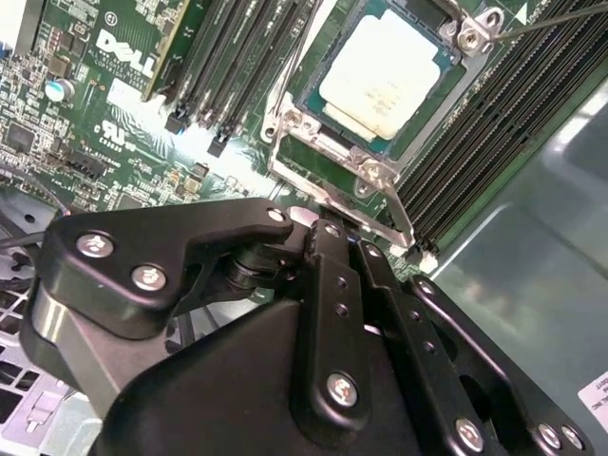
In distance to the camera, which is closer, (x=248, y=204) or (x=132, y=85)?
(x=248, y=204)

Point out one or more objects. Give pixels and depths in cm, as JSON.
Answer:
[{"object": "thin metal rod", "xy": [529, 28], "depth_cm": 16.4}, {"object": "socket", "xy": [365, 171], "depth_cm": 18.9}, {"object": "cpu", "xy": [386, 81], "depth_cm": 16.7}]

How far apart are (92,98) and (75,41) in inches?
0.95

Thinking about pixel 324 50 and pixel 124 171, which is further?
pixel 124 171

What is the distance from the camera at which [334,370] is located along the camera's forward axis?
65mm

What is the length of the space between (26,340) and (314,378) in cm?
6.2

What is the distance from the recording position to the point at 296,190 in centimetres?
19.8

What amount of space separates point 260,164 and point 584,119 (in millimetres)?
160

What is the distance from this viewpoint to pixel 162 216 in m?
0.088

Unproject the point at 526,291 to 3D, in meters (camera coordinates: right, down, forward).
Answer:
(0.097, 0.028, 0.161)

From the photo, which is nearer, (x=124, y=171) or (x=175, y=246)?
(x=175, y=246)

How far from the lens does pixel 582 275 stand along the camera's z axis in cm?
14.3

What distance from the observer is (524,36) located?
16.6cm

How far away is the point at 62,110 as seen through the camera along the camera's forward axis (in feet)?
0.581

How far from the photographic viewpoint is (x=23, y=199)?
0.692ft

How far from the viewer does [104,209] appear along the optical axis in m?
0.202

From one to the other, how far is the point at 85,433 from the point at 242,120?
0.156 m

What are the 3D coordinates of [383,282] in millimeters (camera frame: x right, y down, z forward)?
(24, 17, 112)
